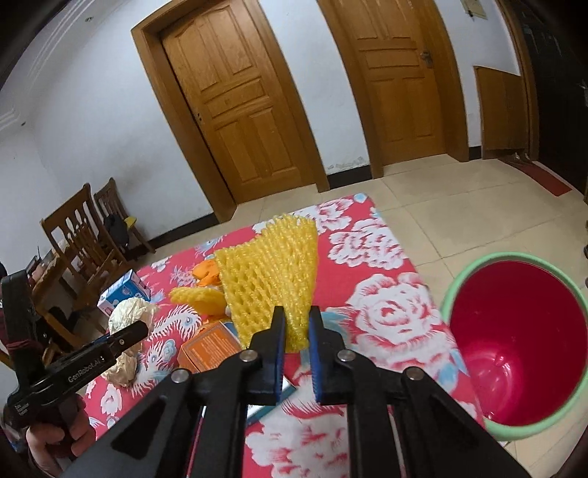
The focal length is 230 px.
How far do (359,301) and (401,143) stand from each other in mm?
1936

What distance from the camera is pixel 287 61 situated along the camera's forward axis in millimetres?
1084

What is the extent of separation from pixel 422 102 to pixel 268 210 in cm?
167.1

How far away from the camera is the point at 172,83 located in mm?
1227

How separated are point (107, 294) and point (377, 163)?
178.2 centimetres

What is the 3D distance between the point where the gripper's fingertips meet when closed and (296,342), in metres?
0.021

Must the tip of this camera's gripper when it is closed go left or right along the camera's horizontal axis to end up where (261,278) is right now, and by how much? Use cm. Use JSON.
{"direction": "left", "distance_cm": 2.3}

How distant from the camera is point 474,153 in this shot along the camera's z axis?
1.391m

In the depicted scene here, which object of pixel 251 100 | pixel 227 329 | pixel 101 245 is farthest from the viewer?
pixel 251 100

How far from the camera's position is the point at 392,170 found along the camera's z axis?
1.667 meters

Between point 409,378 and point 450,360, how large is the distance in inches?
5.08

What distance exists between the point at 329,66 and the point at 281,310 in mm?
1641

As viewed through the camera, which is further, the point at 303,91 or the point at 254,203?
the point at 254,203

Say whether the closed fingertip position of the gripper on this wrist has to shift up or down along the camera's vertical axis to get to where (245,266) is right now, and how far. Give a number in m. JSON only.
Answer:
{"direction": "up", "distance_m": 0.029}

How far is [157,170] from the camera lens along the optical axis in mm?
1573

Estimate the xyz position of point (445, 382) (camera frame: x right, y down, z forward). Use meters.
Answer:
(0.121, 0.102, 0.130)

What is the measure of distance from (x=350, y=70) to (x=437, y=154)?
115.4 centimetres

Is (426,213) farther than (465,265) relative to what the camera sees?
Yes

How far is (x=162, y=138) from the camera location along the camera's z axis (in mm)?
1394

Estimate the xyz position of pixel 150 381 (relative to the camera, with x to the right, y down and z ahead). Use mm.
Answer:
(-195, 169, 223)

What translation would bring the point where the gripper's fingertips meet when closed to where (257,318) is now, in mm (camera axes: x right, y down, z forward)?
(-25, 4, 9)

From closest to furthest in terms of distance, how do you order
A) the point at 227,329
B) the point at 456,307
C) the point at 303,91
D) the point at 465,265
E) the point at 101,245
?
the point at 227,329
the point at 456,307
the point at 465,265
the point at 101,245
the point at 303,91

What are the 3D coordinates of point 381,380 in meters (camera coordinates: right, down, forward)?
(0.028, 0.041, 0.062)

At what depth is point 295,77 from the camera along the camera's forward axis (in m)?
1.162

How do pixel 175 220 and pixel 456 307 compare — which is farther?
pixel 175 220

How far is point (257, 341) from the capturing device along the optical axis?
8.9cm

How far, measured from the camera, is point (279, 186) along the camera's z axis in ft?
6.338
